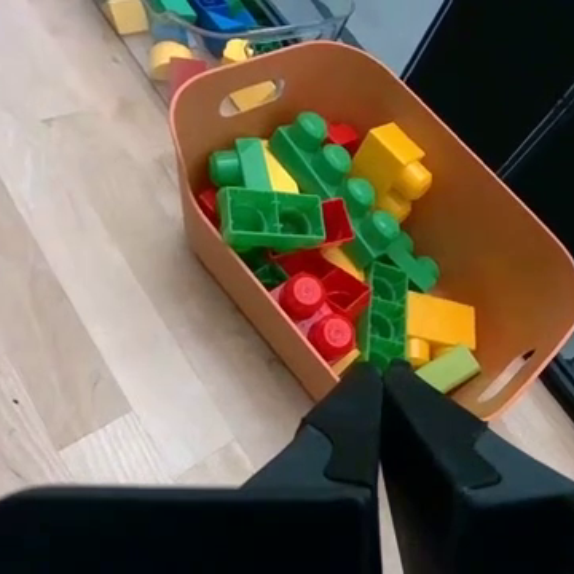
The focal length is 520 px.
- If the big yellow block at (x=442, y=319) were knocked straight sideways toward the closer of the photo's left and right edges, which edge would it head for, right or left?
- Right.
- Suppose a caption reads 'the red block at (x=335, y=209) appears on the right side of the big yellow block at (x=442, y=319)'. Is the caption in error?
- Yes.
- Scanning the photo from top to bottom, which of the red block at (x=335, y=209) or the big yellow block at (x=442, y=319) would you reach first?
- The red block.
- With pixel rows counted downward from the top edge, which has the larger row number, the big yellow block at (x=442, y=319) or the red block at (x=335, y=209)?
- The big yellow block.
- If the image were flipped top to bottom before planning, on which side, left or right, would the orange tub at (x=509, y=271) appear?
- Right.
